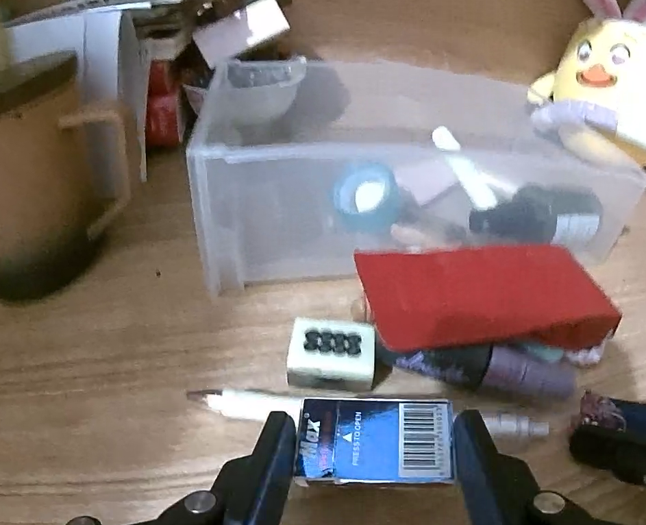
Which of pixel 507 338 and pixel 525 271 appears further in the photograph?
pixel 525 271

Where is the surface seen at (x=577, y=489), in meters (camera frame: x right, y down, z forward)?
(0.100, 0.089, 0.127)

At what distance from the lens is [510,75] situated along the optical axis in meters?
0.433

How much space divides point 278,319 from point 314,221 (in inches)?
1.90

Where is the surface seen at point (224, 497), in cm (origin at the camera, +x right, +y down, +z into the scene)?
(-2.2, 4.8, 7.7)

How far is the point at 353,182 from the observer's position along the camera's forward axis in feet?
0.582

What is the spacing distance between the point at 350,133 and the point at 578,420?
26.2 centimetres

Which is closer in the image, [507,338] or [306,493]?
[306,493]

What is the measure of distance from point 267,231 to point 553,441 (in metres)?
0.155

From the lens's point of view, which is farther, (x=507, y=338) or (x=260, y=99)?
(x=260, y=99)

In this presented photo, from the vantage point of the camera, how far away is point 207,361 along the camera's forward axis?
0.174m

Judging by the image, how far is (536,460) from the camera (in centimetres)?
13.8

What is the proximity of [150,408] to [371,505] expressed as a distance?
0.095 m

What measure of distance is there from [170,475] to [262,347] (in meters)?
0.070

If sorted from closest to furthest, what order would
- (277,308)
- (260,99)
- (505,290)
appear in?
(505,290)
(277,308)
(260,99)

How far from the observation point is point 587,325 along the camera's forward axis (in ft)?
0.540

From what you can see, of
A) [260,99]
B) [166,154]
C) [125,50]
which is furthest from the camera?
[166,154]

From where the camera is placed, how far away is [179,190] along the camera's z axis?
11.20 inches

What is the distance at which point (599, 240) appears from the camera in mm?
229

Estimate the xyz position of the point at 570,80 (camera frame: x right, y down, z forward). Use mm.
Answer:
(252, -204, 362)

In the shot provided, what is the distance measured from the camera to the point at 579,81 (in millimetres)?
349

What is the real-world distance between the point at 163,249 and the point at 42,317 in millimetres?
80

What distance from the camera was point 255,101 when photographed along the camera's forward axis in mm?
298
